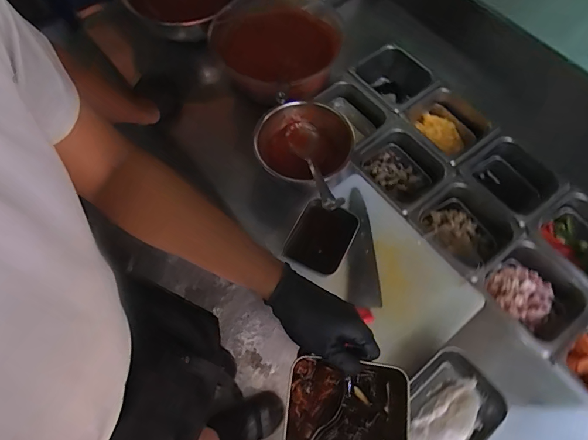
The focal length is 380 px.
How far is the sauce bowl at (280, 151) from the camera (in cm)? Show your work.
Edges: (253, 142), (354, 142)
Physical span ≈ 20.5 cm
Apparent span = 354 - 253 = 101 px
Depth = focal length * physical span / apparent span = 380 * 20.5 / 101 = 77.1 cm
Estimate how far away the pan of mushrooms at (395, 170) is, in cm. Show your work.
Edges: (376, 140), (426, 195)
Physical span ≈ 16.6 cm
Apparent span = sqrt((426 - 376)^2 + (195 - 140)^2) = 74 px
Depth = focal length * physical span / apparent span = 380 * 16.6 / 74 = 85.2 cm
